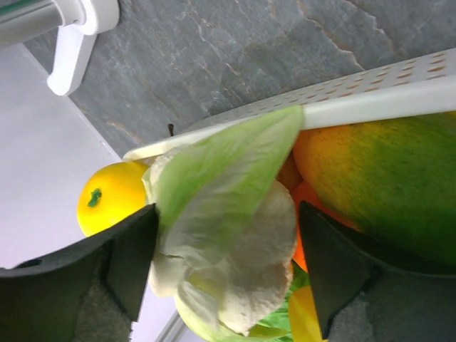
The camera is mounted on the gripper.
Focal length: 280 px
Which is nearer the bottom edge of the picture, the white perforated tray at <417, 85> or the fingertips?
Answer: the fingertips
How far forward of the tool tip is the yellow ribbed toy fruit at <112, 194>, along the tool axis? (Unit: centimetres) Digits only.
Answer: 3.5
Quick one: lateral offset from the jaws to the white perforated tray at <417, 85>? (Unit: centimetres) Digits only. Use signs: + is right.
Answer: 5.7
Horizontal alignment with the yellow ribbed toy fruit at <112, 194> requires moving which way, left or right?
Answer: left
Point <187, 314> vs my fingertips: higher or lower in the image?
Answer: lower
